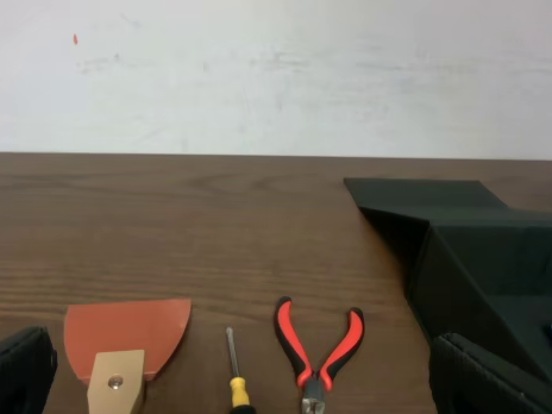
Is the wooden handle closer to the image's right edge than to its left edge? no
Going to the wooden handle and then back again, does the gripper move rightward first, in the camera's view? no
